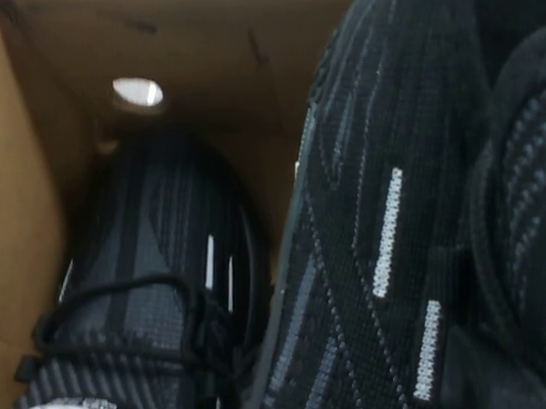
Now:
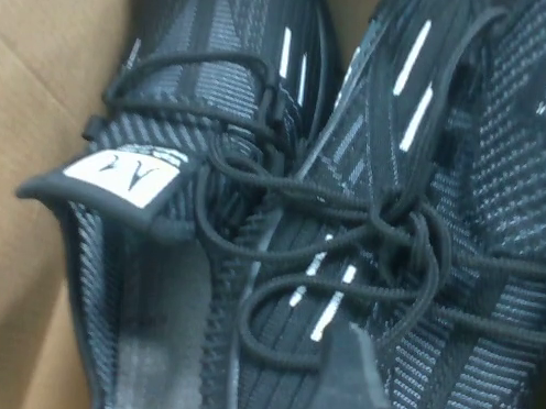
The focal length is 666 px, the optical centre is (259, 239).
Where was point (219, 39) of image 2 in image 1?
[145, 260]
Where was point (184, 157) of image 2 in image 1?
[114, 407]
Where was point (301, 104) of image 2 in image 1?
[231, 310]
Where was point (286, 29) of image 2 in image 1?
[209, 237]
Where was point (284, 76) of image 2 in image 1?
[211, 287]
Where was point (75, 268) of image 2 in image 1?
out of view
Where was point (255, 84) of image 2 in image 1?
[182, 304]
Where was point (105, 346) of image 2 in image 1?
out of view
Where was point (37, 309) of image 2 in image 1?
out of view
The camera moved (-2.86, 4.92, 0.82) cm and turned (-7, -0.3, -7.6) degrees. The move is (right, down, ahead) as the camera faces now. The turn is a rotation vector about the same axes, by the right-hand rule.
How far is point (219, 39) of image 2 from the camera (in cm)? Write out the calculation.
Match in image 1: (145, 260)
Lens distortion: small
With the camera's turn undone = (145, 260) rotated by (7, 0.3, 7.6) degrees = (152, 164)
Parallax in y = 164 - 39 = 125 px
Pixels from centre = 164 - 239 = -75 px
Depth = (focal length * move down - pixels from centre * move ahead) / parallax = (666 * 4.92 - (-75) * 0.82) / 125 = (3276.72 - (-61.5)) / 125 = 3338.22 / 125 = 26.7 cm
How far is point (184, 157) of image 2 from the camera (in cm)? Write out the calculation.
Match in image 1: (114, 407)
Lens distortion: small
With the camera's turn undone = (114, 407) rotated by (7, 0.3, 7.6) degrees = (105, 303)
Parallax in y = 303 - 157 = 146 px
Pixels from centre = 303 - 239 = 64 px
Depth = (focal length * move down - pixels from centre * move ahead) / parallax = (666 * 4.92 - 64 * 0.82) / 146 = (3276.72 - 52.48) / 146 = 3224.24 / 146 = 22.1 cm
